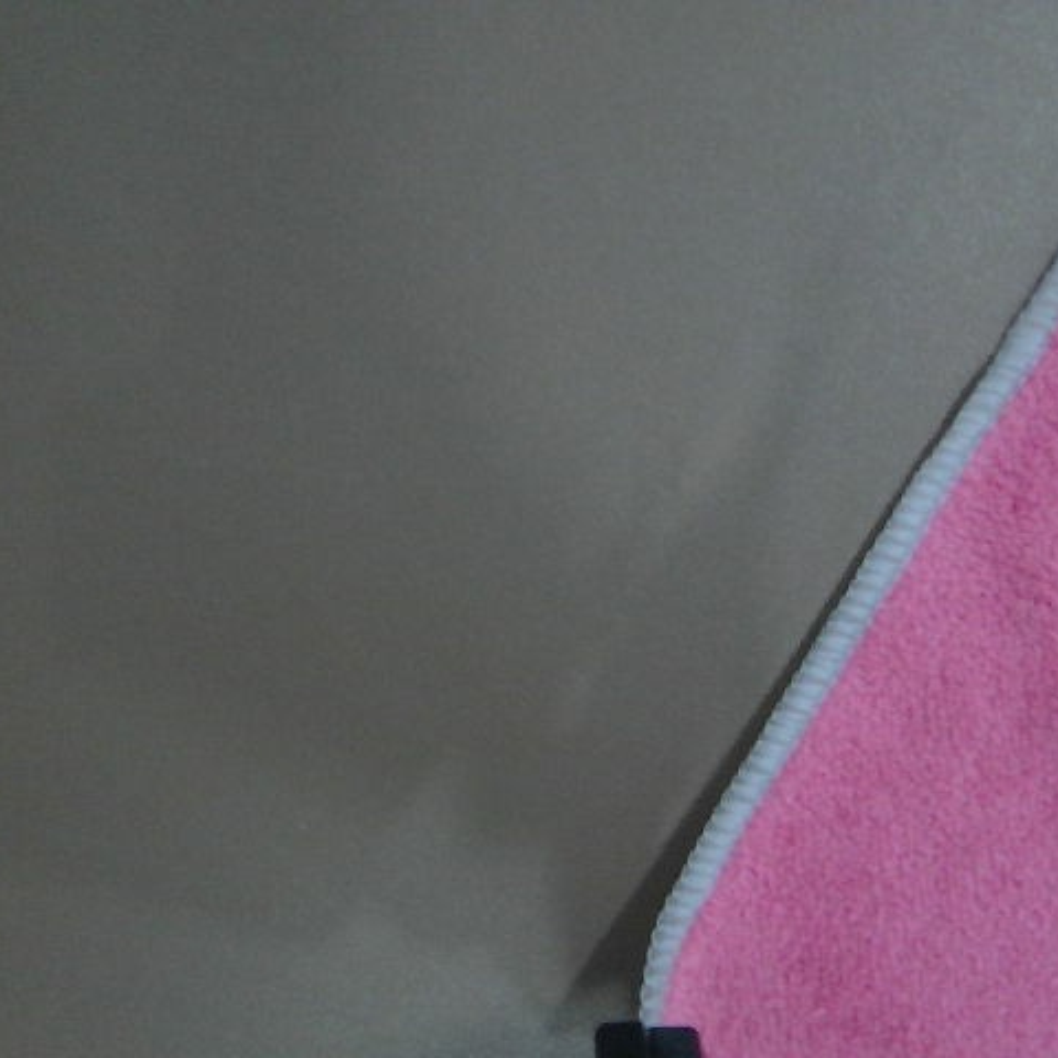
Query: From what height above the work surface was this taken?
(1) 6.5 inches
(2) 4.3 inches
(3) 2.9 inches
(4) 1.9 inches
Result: (1)
